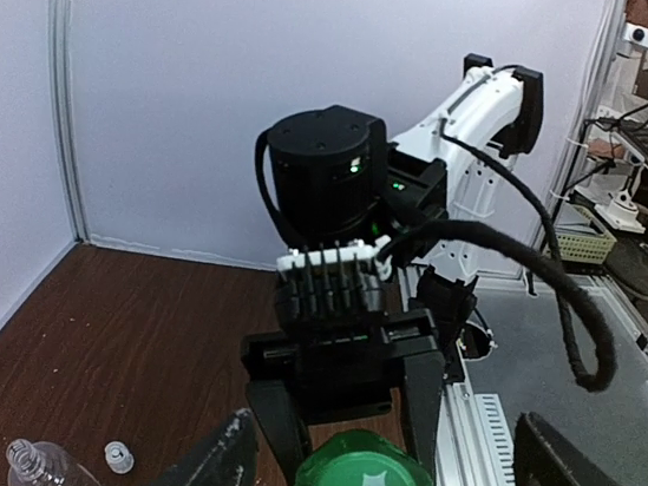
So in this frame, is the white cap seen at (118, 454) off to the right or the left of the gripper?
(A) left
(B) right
A
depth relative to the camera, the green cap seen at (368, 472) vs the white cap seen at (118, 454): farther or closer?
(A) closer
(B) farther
A
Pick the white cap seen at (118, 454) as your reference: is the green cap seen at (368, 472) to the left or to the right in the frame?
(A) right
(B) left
A
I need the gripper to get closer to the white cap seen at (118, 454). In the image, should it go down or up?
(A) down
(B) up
A
